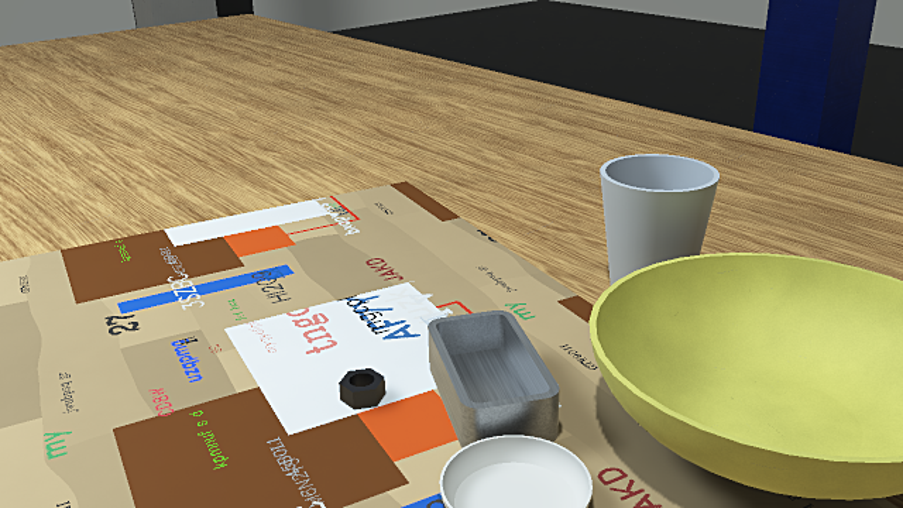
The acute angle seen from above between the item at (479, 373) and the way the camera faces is 13 deg.
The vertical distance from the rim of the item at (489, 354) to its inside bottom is 2 cm.
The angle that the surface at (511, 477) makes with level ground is 0 deg.
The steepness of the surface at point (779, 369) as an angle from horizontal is 7 deg.
